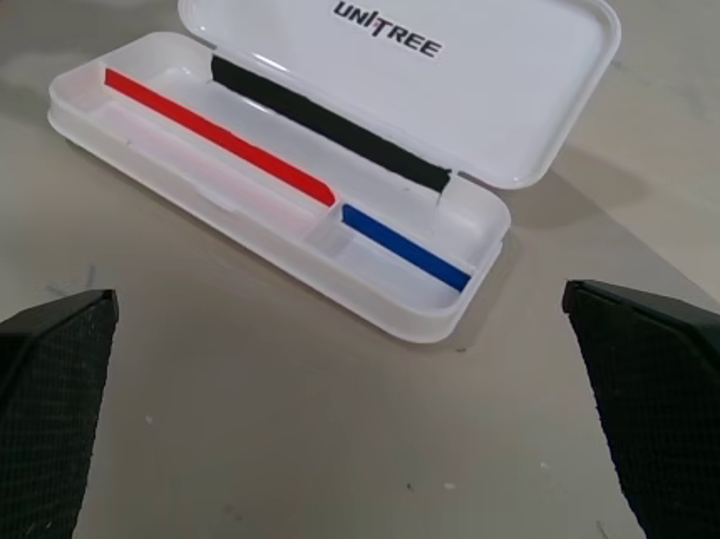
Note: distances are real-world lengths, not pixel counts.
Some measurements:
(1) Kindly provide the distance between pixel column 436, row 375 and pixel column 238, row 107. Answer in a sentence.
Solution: Pixel column 436, row 375 and pixel column 238, row 107 are 0.172 metres apart.
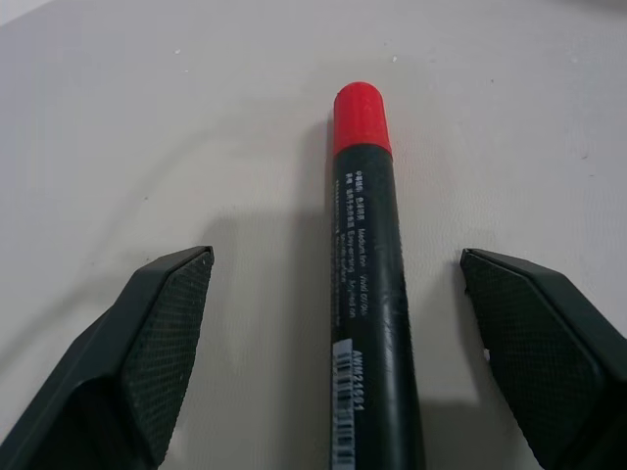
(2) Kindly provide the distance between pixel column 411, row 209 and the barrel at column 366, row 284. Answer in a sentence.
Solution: Pixel column 411, row 209 and the barrel at column 366, row 284 are 0.039 metres apart.
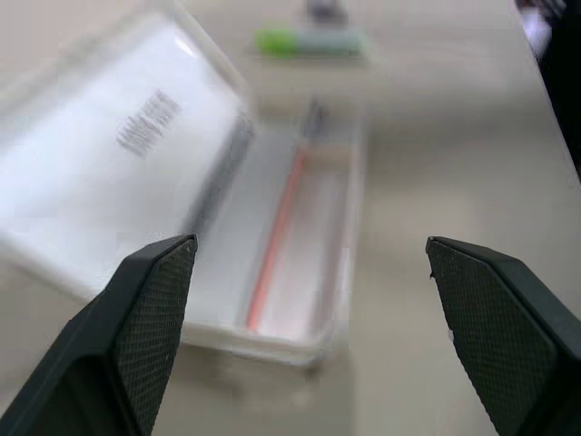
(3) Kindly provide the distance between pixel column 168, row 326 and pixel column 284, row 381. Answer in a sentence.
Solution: Pixel column 168, row 326 and pixel column 284, row 381 are 0.078 metres apart.
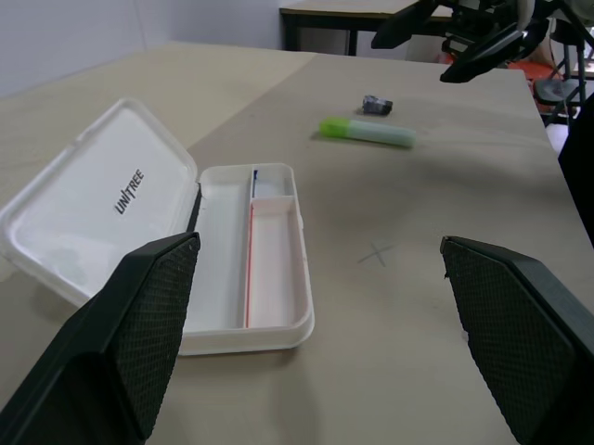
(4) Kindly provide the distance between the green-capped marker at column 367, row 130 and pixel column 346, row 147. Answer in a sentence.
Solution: The green-capped marker at column 367, row 130 and pixel column 346, row 147 are 0.031 metres apart.
